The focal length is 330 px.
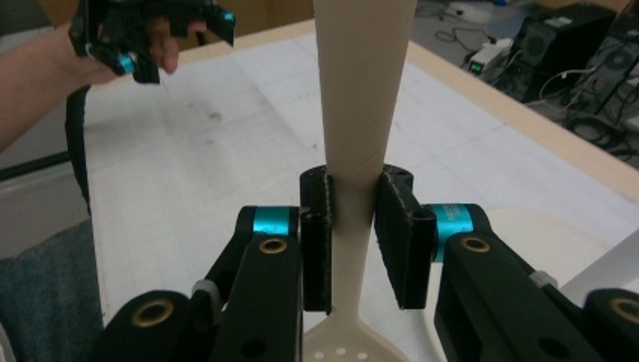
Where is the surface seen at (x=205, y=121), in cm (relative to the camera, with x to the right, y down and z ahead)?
(-15.8, -8.2, 45.5)

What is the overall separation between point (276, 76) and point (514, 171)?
369mm

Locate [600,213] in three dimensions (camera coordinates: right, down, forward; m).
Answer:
(0.290, 0.034, 0.335)

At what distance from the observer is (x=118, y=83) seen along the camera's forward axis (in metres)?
0.525

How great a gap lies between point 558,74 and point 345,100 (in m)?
1.778

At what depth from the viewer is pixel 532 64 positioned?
4.686 ft

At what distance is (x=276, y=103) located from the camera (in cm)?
48.2

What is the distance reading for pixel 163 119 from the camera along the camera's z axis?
0.458 metres

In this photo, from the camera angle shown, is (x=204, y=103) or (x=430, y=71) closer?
(x=204, y=103)

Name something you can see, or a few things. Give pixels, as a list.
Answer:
- perforated bowl (347, 346)

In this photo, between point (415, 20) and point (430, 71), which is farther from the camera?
point (415, 20)

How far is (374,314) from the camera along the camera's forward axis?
0.271 m

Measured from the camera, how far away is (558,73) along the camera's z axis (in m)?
1.458

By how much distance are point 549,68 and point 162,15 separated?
163.4cm

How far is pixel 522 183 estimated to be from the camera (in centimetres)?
36.6

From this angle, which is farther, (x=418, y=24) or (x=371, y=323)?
(x=418, y=24)

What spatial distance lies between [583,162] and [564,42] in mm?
1305

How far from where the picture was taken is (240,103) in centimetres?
48.3
